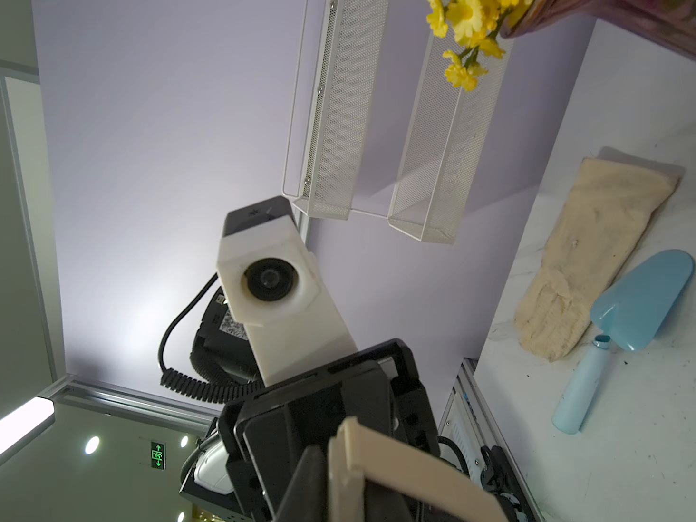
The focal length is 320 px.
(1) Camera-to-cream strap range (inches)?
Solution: 3.1 inches
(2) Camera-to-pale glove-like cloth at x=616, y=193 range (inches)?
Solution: 13.9 inches
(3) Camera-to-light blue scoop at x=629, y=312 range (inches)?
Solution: 11.5 inches
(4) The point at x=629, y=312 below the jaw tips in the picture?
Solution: no
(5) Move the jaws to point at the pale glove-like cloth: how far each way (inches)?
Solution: 11.9 inches right / 0.3 inches up
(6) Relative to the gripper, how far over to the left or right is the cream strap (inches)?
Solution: 0.5 inches right
